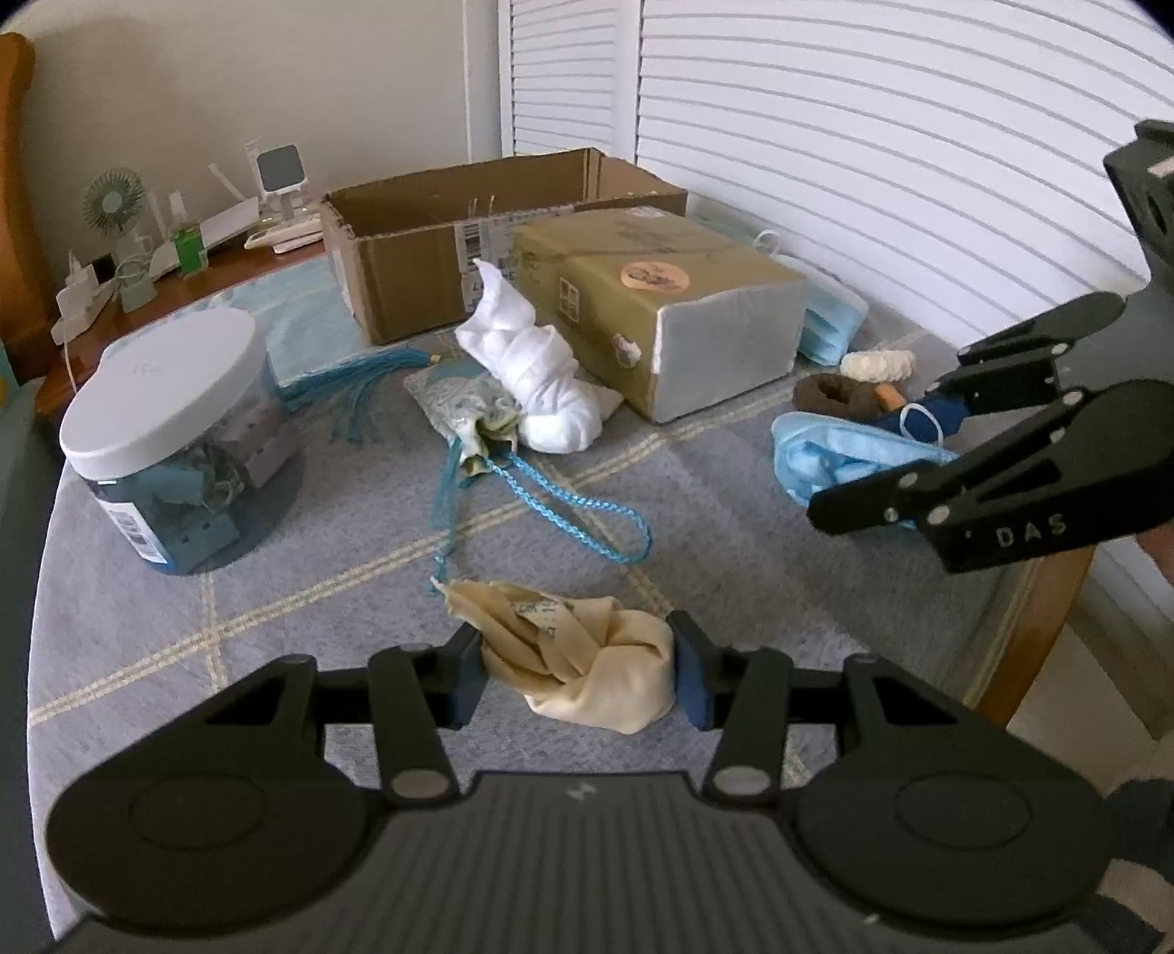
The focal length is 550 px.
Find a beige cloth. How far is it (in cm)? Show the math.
Position in the image: (585, 660)
Edge pixels: (546, 716), (562, 597)
Apparent size = √((562 - 546)² + (716 - 597)²) = 120 px
Actual size ≈ 3.1 cm
Depth = focal length × actual size / apparent size = 550 × 3.1 / 120 = 14.2 cm
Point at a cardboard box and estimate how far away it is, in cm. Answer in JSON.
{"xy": [679, 316], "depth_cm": 20.6}
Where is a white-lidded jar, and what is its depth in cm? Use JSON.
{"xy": [181, 435], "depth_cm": 14.7}
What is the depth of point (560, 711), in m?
0.13
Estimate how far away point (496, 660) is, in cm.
13.0
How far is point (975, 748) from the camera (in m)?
0.06
